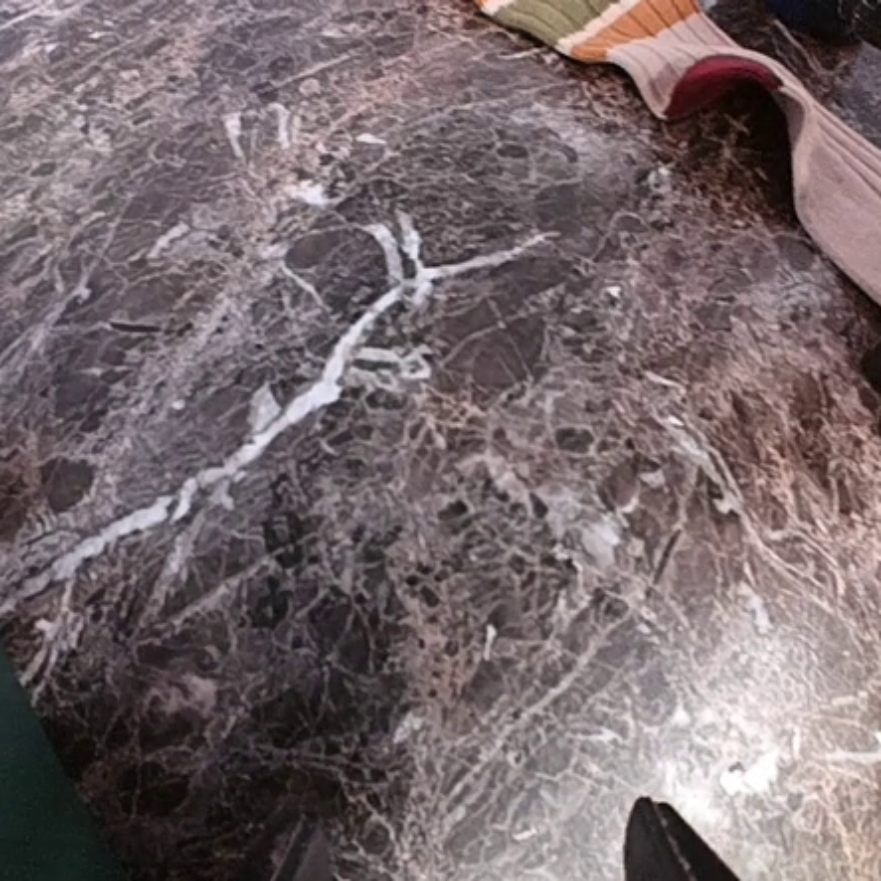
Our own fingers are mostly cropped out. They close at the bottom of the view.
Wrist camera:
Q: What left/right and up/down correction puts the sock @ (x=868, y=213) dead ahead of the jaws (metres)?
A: That's 0.159m to the right and 0.093m up.
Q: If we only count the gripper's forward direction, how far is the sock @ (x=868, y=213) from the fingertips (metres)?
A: The sock @ (x=868, y=213) is 0.186m ahead.
